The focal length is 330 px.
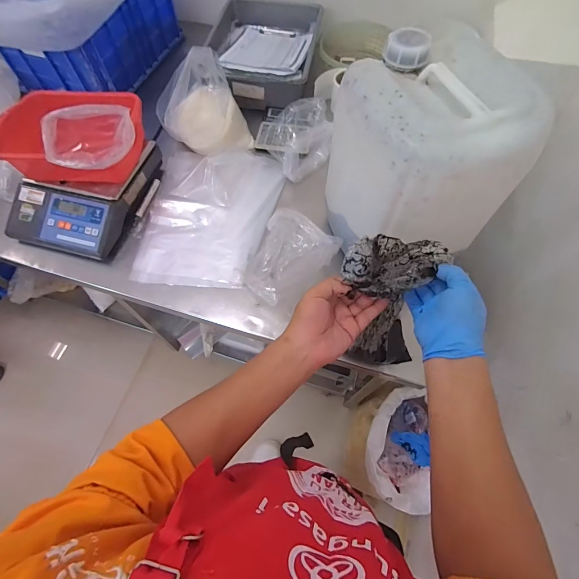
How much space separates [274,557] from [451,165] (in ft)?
1.457

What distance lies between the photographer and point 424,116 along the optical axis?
1.444 feet

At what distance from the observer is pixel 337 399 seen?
4.611ft

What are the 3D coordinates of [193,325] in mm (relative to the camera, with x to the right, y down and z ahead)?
(-390, 145, 1352)

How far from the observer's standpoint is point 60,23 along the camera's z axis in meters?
0.767

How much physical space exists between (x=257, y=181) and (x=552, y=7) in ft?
2.812

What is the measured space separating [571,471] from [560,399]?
130mm

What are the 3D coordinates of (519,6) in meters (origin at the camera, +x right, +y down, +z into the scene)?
(0.602, -0.745, 0.868)

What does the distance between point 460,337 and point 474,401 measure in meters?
0.067

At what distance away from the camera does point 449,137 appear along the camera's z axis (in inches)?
16.85

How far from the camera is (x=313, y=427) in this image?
140.5cm

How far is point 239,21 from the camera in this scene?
108.1cm

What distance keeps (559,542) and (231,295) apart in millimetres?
710

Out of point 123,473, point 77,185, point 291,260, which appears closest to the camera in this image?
point 123,473

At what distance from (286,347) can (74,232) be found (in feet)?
2.057

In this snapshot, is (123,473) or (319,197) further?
(319,197)

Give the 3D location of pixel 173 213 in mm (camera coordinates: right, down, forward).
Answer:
(-282, -187, 807)

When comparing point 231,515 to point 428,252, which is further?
point 428,252

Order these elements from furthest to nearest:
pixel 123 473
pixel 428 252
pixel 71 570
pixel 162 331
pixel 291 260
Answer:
pixel 162 331 > pixel 291 260 > pixel 428 252 > pixel 123 473 > pixel 71 570

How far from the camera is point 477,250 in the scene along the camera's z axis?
3.691ft

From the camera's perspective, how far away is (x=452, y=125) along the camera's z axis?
433mm

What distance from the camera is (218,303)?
0.718m

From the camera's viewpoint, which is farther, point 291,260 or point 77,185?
point 77,185
